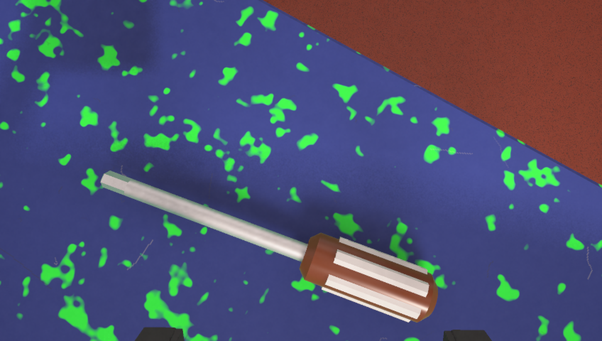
Estimate depth: pixel 189,74. Give it in inches. No need to be exact.
=> It's about 6 inches away.
What is the direct line distance between pixel 351,77 and the screwdriver at 318,258? Give it in inches. No need to be exact.
=> 3 inches or so.
Work out how far the screwdriver at 318,258 is from the camera's viewpoint. Give it in inches. No need to be exact.
=> Looks like 5 inches.
Does the gap between the lens and pixel 130,92 exceed 4.5 inches? (yes/no)
=> yes
I want to know how far pixel 76,298 is from the camera. Give it in inches. No need to be exact.
=> It's about 6 inches away.
What depth would a depth sensor at the camera report for pixel 112,269? Give it in inches. No need to be exact.
=> It's 6 inches away.
Can you tell how far pixel 398,191 is from the camera? Give it in inches. No need to be exact.
=> I'd estimate 6 inches.
Is distance camera to pixel 478,315 smaller than 4 inches? (yes/no)
=> no
